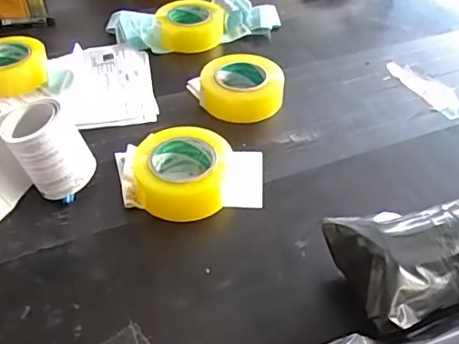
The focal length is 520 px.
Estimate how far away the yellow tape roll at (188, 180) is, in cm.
66.2
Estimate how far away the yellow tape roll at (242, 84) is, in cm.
81.3
